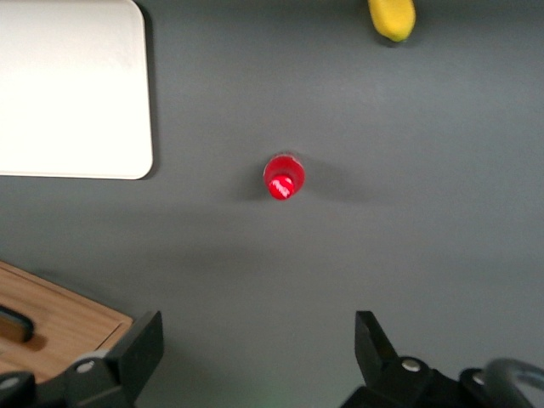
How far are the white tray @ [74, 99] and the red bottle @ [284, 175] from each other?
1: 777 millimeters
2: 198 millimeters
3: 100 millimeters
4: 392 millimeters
4
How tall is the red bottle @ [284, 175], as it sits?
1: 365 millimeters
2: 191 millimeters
2
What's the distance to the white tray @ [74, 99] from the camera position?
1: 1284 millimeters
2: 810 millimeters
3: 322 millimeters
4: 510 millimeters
4
